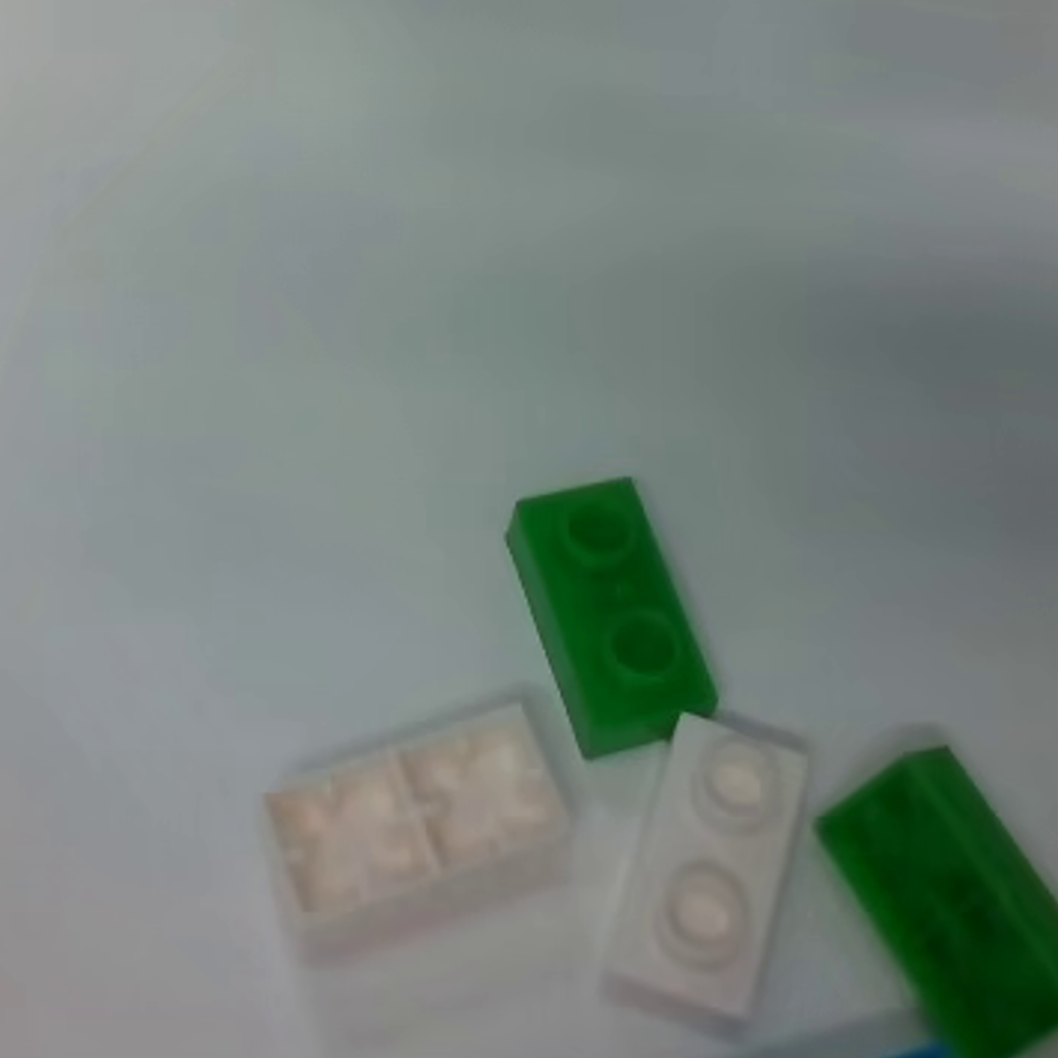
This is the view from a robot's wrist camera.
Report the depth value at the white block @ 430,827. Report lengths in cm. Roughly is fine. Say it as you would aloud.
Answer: twenty-one centimetres
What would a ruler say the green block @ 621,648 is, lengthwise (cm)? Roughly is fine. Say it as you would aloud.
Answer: three centimetres
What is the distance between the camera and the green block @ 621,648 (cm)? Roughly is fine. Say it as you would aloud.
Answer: twenty-two centimetres
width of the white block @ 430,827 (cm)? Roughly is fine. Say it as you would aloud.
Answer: two centimetres
